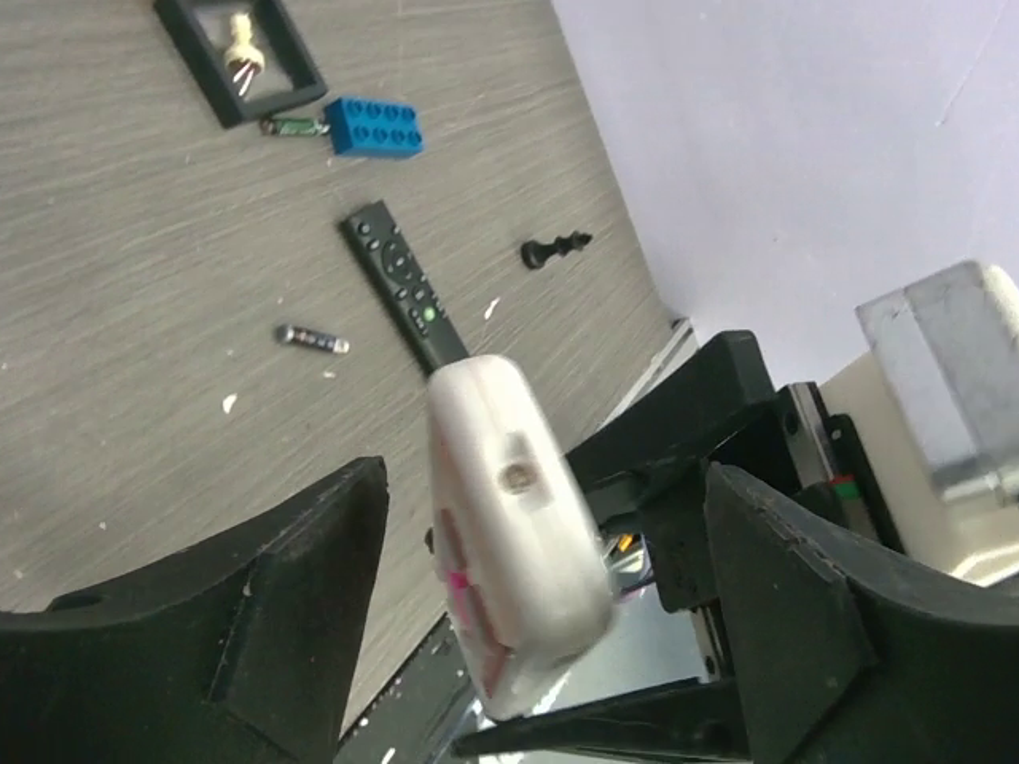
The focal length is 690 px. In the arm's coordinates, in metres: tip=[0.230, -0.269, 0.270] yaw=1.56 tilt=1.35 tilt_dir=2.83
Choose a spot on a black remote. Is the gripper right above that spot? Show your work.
Black remote: pixel (370, 229)
Spot straight below the gripper: (78, 539)
Gap right in the image ~ 0.118 m
Gap up in the image ~ 0.202 m
Image right, in the arm's axes = (cos(yaw), sin(yaw)) = (cos(1.56), sin(1.56)) = (0.011, 1.000)
Image up, in the arm's axes = (-sin(yaw), cos(yaw)) = (-1.000, 0.011)
Move = gap right * image right + gap up * image up = 0.118 * (0.011, 1.000) + 0.202 * (-1.000, 0.011) = (-0.201, 0.120) m
New position = tip + move = (0.230, -0.269) + (-0.201, 0.120) = (0.029, -0.149) m
Length of the move = sqrt((-0.201)**2 + 0.120**2) = 0.234 m
Lined up (within 0.02 m)? 0.234 >= 0.02, so no
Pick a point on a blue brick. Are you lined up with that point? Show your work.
Blue brick: pixel (374, 126)
Spot straight below the gripper: (78, 539)
Gap right in the image ~ 0.107 m
Gap up in the image ~ 0.271 m
Image right, in the arm's axes = (cos(yaw), sin(yaw)) = (cos(1.56), sin(1.56)) = (0.011, 1.000)
Image up, in the arm's axes = (-sin(yaw), cos(yaw)) = (-1.000, 0.011)
Move = gap right * image right + gap up * image up = 0.107 * (0.011, 1.000) + 0.271 * (-1.000, 0.011) = (-0.270, 0.110) m
New position = tip + move = (0.230, -0.269) + (-0.270, 0.110) = (-0.040, -0.159) m
Length of the move = sqrt((-0.270)**2 + 0.110**2) = 0.292 m
Lined up (within 0.02 m)? 0.292 >= 0.02, so no
